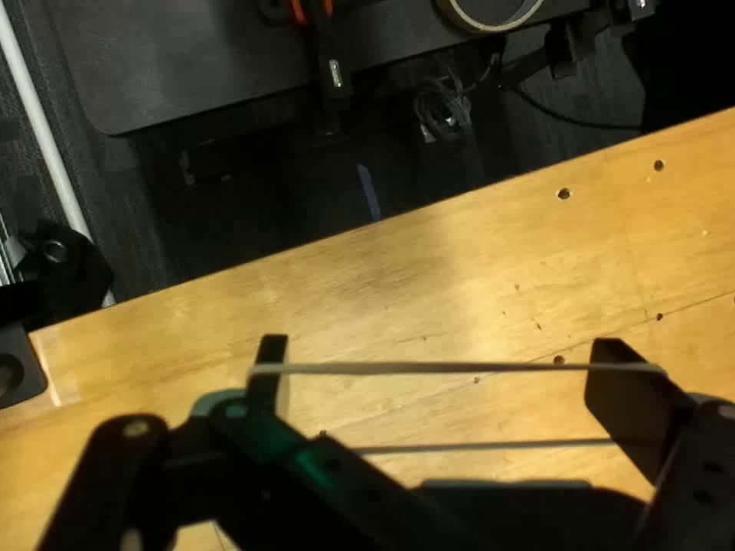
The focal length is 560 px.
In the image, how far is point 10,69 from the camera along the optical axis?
136.7cm

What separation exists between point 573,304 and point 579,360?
5.3cm

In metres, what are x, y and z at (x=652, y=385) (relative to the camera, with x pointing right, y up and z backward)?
(0.065, -0.025, -0.133)

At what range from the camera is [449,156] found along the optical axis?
1.507m

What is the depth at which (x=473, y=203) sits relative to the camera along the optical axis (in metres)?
0.501

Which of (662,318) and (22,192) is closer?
(662,318)

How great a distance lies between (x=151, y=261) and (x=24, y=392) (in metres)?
1.057

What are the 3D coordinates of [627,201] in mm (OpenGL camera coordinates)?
(231, 66, -517)

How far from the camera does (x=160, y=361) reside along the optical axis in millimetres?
476

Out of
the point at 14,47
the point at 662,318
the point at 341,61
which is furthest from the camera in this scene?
the point at 14,47

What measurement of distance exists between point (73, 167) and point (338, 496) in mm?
1566

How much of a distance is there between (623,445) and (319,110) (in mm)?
463

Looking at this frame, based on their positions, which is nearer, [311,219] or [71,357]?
[71,357]

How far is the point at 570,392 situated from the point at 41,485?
0.476 m

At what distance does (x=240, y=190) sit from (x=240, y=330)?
3.422ft

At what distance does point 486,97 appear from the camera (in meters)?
1.504

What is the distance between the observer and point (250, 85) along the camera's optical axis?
18.80 inches

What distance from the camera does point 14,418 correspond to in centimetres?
46.7

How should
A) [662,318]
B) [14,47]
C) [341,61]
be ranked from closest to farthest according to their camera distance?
[341,61], [662,318], [14,47]

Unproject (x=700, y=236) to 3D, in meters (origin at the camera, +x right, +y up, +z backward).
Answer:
(0.301, 0.036, -0.528)

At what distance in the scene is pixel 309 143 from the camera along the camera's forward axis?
1.462 meters

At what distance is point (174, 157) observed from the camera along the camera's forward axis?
1.440 m
